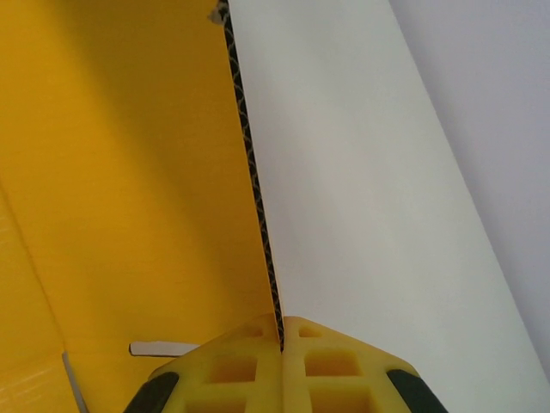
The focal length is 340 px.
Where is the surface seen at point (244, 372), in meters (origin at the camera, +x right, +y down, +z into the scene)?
(-0.007, 0.036, 0.072)

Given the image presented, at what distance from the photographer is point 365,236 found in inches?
11.59

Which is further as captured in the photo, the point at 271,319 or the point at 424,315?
the point at 424,315

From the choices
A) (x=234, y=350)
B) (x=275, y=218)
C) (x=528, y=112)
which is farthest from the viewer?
(x=528, y=112)

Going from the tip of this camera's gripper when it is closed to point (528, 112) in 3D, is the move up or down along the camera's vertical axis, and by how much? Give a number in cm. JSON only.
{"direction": "up", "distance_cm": 12.7}

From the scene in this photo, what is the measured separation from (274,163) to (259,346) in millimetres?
181

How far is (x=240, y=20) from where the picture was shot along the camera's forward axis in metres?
0.247

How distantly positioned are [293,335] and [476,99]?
1.186ft

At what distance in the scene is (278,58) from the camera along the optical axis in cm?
26.4

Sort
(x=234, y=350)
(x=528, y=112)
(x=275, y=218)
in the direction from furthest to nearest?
(x=528, y=112)
(x=275, y=218)
(x=234, y=350)

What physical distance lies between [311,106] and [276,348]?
23.7cm

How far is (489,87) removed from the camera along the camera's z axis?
1.090 ft

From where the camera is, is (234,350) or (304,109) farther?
(304,109)

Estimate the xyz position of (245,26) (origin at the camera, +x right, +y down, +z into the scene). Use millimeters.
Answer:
(-24, -134, 249)

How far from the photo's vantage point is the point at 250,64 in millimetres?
246

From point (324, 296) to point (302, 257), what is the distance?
0.117ft

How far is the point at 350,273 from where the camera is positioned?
27.4 cm

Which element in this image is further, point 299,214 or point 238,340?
point 299,214

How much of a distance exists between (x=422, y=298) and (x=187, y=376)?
12.54 inches

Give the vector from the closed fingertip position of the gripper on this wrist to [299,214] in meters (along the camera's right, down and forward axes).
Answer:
(0.016, -0.029, 0.158)

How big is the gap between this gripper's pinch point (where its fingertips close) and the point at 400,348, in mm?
248

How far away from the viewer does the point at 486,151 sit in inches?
14.24

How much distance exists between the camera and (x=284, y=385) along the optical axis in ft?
0.195

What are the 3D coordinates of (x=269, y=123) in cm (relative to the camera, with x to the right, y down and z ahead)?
(-0.5, -6.1, 24.8)

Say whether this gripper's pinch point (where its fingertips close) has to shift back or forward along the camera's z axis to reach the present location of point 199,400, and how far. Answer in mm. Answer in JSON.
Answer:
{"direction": "back", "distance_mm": 35}

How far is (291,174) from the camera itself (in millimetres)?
253
